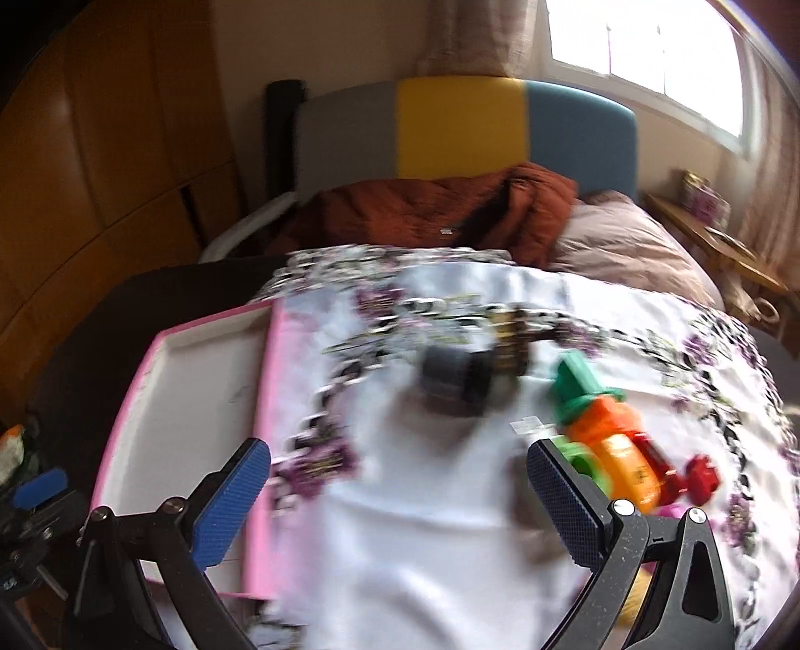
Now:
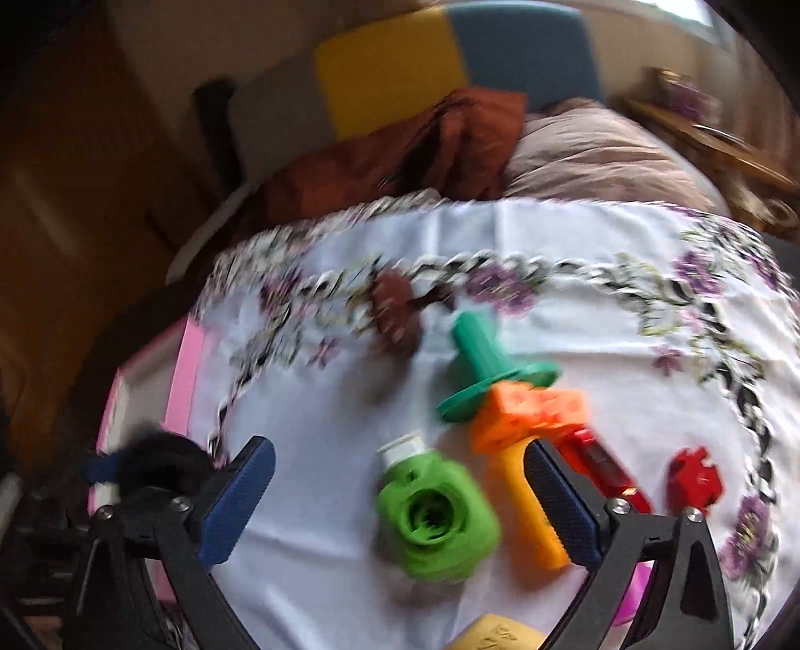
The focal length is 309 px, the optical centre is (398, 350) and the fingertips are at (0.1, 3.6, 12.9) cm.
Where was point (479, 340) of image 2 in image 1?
[583, 368]
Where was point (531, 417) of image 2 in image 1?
[619, 419]
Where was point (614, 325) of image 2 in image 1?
[647, 376]
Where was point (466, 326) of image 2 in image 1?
[573, 358]
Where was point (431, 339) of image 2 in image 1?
[534, 365]
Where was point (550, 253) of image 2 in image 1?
[604, 321]
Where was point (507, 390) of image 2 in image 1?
[607, 400]
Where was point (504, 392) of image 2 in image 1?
[606, 402]
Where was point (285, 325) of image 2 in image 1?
[396, 330]
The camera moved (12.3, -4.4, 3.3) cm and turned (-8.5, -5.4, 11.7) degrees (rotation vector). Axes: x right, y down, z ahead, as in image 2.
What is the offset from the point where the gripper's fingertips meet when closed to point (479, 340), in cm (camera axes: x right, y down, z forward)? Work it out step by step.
Same point in image 1: (583, 368)
Lens distortion: too large to triangulate
Estimated depth ~ 17.2 cm
Right of the camera ~ 4.7 cm
Down from the camera ~ -0.6 cm
From the fingertips = (right, down, depth) - fingertips = (4.7, -0.6, 17.2) - (0.1, 3.6, 12.9) = (4.6, -4.2, 4.3) cm
Would the fingertips close on that exact spot? no
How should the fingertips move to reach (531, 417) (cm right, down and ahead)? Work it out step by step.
Same point in image 1: (619, 419)
Lens distortion: too large to triangulate
Estimated depth ~ 13.8 cm
Right of the camera ~ 6.5 cm
Down from the camera ~ 3.3 cm
From the fingertips = (right, down, depth) - fingertips = (6.5, 3.3, 13.8) - (0.1, 3.6, 12.9) = (6.4, -0.3, 0.9) cm
Would the fingertips close on that exact spot? no
